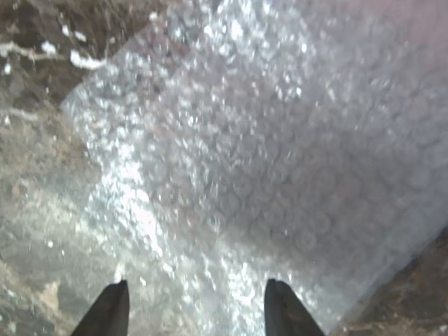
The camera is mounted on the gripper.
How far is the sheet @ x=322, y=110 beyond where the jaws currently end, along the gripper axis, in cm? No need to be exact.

8 centimeters

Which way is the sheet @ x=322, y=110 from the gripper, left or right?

Right

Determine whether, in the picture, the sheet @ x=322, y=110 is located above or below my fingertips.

Above

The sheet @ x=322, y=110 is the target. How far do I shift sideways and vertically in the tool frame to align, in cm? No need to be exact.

Right by 6 centimeters and up by 3 centimeters

